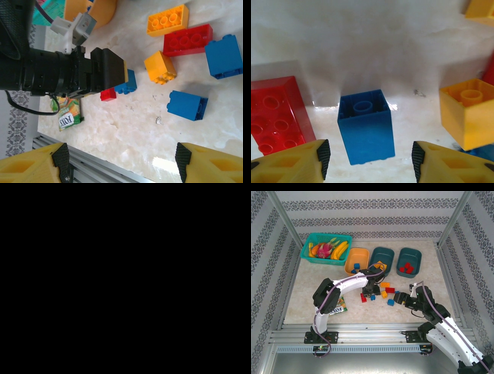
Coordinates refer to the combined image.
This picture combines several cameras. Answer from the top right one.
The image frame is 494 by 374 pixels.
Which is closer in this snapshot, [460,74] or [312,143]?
[312,143]

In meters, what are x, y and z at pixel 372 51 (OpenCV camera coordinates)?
(0.002, -0.028, 0.103)

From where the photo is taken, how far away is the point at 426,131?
0.138 metres

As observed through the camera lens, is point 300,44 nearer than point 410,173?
Yes

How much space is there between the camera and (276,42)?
0.093 metres

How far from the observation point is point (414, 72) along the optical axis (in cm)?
11.3

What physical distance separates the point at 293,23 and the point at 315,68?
29 mm

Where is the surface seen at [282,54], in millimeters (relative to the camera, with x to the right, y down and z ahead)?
(-57, -25, 97)

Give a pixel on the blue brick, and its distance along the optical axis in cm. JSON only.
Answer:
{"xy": [365, 126], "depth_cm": 8.9}

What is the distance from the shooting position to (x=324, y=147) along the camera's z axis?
8.5cm

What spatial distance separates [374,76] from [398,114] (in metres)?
0.040

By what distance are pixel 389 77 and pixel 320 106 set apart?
0.057 metres

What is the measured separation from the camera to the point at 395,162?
0.151m

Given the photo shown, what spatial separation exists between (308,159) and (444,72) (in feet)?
0.356

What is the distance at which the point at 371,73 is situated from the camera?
109 millimetres

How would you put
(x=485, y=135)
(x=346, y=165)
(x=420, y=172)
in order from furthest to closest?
1. (x=346, y=165)
2. (x=485, y=135)
3. (x=420, y=172)

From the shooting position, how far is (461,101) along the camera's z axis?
0.106 metres

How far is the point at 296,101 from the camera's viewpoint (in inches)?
3.91
